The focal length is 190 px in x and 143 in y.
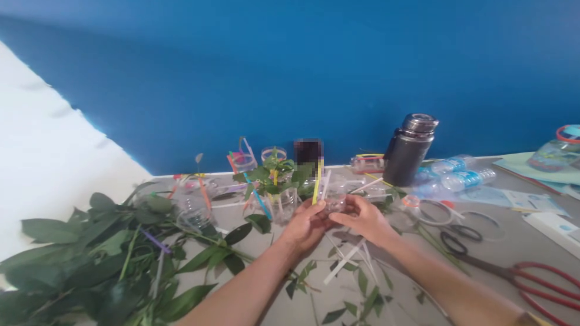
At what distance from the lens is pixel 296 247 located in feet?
1.162

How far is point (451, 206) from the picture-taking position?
1.386 feet

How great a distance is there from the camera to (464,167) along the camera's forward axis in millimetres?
493

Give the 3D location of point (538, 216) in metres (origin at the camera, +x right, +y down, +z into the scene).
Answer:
(0.560, 0.163, 0.360)

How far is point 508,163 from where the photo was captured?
1.758 ft

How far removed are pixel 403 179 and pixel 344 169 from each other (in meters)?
0.181

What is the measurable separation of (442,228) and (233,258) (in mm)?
439

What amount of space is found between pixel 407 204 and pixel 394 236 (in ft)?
0.282

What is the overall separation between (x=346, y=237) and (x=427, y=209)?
8.77 inches

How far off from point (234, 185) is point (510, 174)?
33.59 inches

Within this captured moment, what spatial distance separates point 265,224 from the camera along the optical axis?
0.456 m

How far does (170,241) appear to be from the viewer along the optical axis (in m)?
0.443

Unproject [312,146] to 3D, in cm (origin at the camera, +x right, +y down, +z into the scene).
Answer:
(7.0, -6.7, 56.0)

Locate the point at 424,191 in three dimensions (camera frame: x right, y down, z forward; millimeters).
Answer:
(358, 101, 458)

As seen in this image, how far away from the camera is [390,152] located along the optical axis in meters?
0.462

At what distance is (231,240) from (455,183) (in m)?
0.582

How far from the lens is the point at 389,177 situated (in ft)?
1.697

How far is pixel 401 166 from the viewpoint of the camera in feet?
1.499
